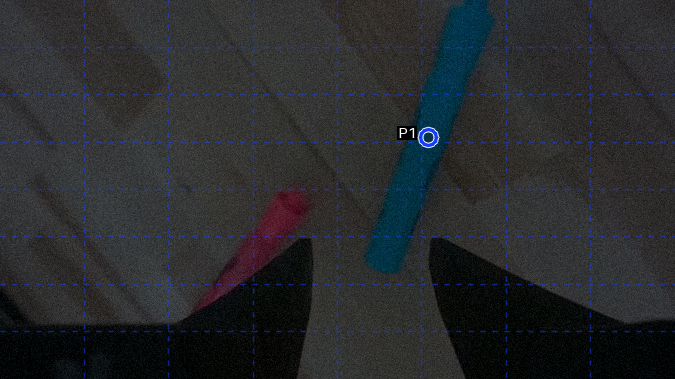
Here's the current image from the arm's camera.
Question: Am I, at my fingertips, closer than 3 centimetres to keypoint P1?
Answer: nope

